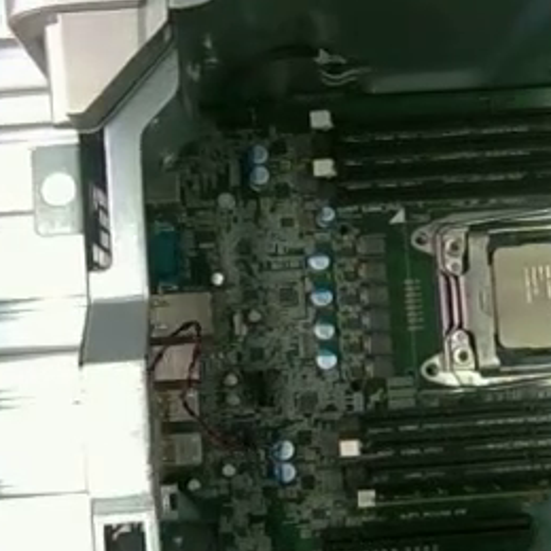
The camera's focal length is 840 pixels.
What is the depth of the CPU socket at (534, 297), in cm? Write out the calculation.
Real span ≈ 7.1 cm
Edges: (528, 211), (541, 378)
Apparent span = √((541 - 528)² + (378 - 211)²) = 168 px
Depth = focal length · real span / apparent span = 840 · 7.1 / 168 = 35.5 cm
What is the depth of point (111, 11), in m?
0.21
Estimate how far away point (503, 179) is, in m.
0.36
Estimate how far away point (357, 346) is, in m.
0.36
